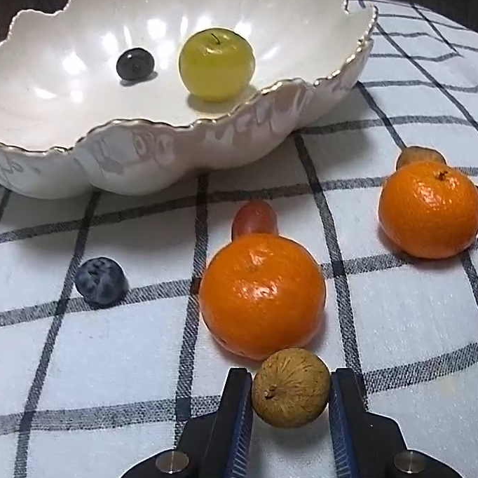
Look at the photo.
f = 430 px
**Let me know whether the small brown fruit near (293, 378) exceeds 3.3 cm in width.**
no

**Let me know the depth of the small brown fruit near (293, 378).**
about 10.8 cm

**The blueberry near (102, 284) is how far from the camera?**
about 16.7 cm

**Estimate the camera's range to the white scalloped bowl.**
about 26.2 cm

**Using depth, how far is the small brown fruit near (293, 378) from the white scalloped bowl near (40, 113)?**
about 28.0 cm

